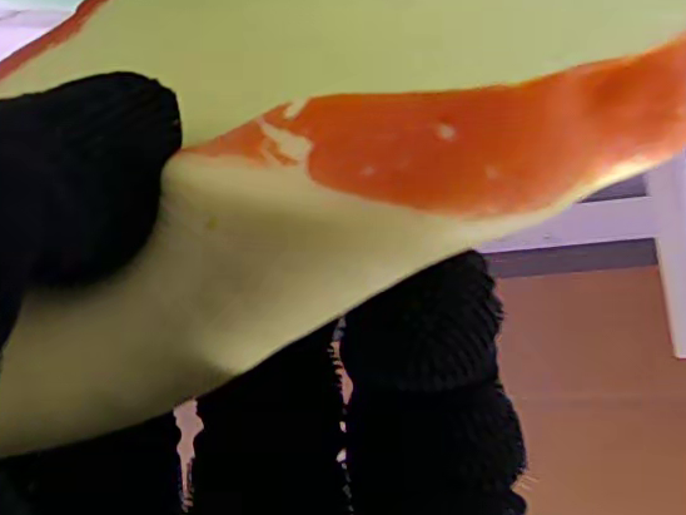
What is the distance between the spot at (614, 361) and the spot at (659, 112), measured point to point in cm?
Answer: roughly 44.7 centimeters
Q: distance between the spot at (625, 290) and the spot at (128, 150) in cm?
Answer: approx 46.7 centimeters
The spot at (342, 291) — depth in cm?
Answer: I'd estimate 8.9 centimeters.
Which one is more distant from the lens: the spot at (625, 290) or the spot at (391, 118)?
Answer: I think the spot at (625, 290).
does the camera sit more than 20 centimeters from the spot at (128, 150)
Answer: No.
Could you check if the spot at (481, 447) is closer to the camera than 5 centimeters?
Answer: No.
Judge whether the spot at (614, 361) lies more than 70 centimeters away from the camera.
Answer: No.
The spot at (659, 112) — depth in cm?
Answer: It's 8.9 centimeters away.
